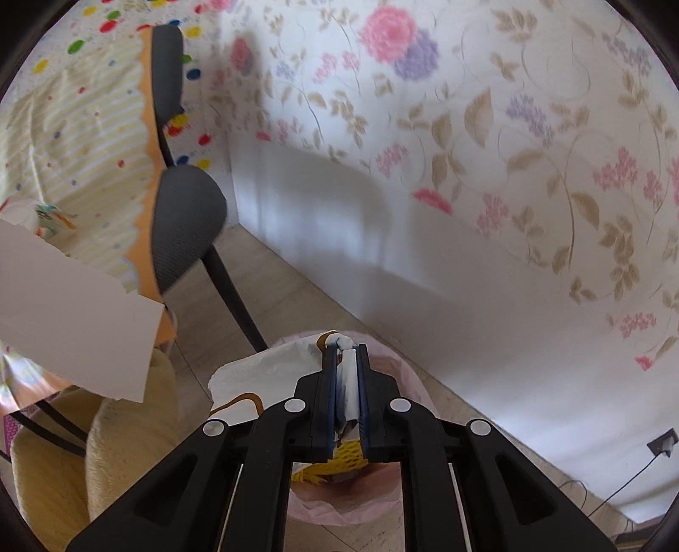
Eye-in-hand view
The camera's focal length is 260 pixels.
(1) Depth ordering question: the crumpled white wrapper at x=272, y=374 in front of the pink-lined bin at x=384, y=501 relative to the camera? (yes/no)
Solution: yes
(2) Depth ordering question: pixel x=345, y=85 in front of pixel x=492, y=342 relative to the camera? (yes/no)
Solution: yes
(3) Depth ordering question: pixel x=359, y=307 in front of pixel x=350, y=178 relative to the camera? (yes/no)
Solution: no
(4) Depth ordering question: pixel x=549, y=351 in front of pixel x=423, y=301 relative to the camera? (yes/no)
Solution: yes
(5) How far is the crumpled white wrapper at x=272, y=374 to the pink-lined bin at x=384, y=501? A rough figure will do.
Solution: 24 centimetres
